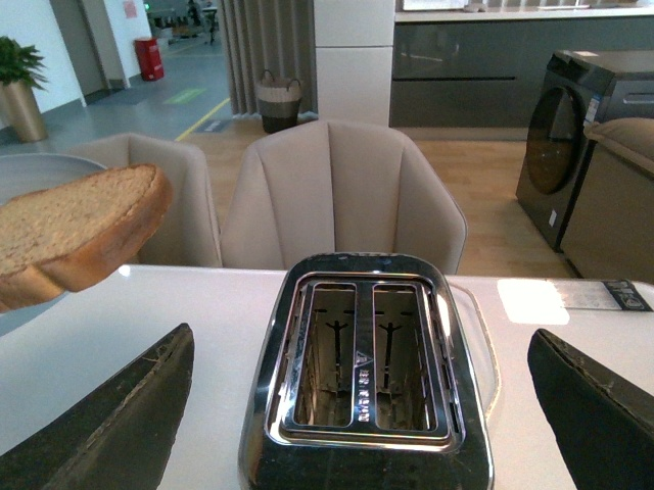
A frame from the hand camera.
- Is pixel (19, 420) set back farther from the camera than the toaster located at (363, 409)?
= yes
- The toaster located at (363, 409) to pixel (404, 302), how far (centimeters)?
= 14
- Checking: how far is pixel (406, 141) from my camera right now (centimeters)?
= 88
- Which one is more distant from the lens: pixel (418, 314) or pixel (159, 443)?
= pixel (418, 314)
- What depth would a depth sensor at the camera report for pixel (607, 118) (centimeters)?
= 169
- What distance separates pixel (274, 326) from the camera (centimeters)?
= 33
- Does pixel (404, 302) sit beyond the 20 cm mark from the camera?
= yes
